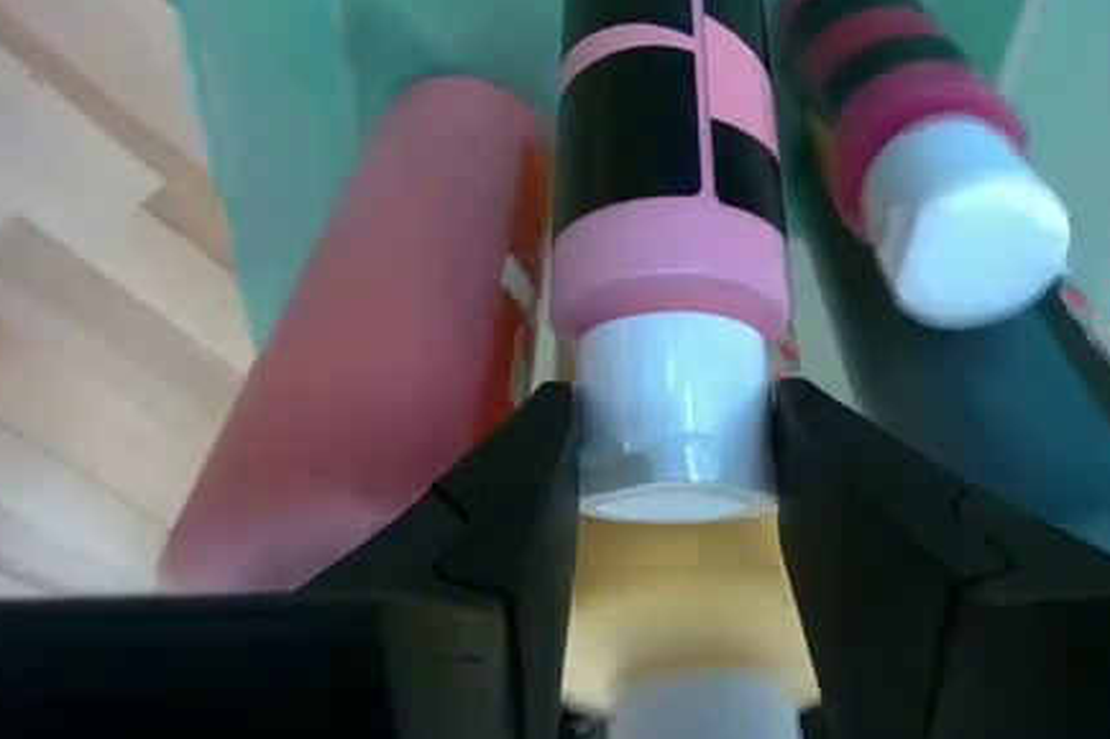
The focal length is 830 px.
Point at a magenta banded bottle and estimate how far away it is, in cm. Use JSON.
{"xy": [919, 154], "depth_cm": 13.0}
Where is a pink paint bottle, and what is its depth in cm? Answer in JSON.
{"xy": [668, 111], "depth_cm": 11.2}
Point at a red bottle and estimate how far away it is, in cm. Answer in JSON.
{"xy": [367, 315], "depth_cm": 13.6}
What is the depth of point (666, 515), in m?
0.104
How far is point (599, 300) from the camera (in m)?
0.104
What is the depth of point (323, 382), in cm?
12.4
